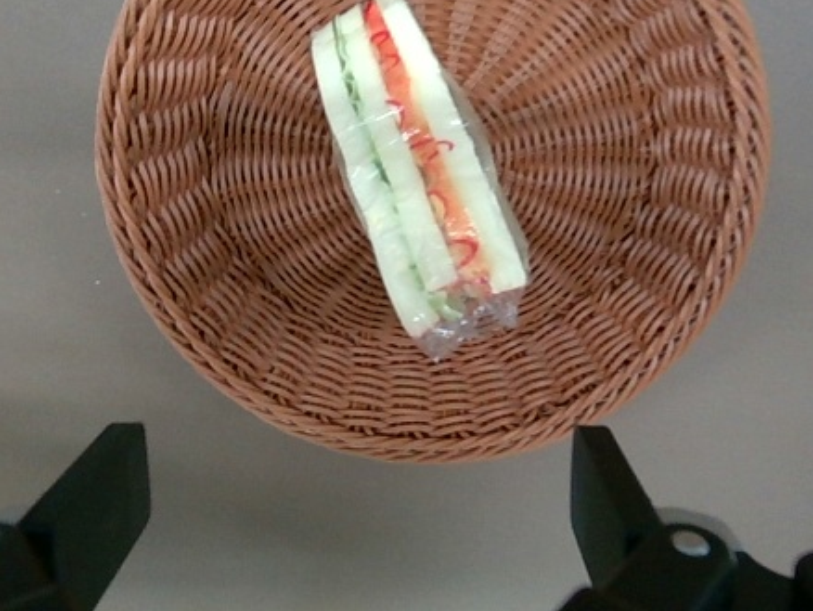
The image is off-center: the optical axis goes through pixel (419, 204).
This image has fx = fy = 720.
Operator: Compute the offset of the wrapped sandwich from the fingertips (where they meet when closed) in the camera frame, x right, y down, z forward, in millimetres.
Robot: [11, -59, 103]
